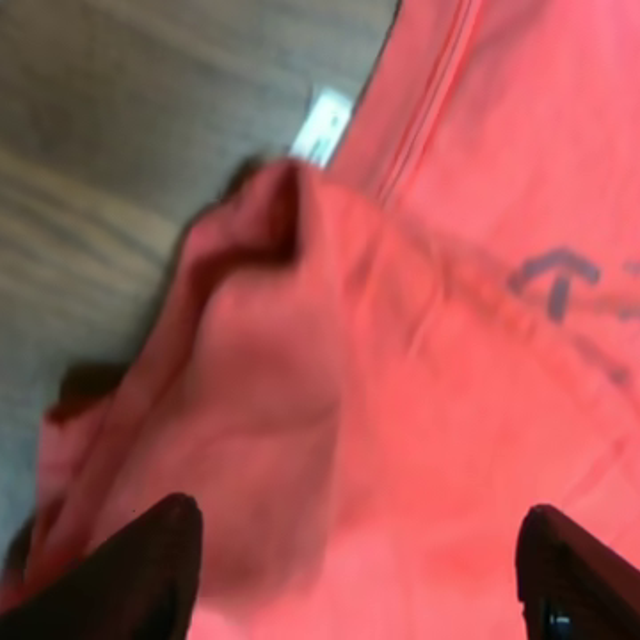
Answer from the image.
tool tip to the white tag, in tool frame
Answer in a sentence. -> Head 0.011 m to the left, 0.051 m up and 0.098 m forward.
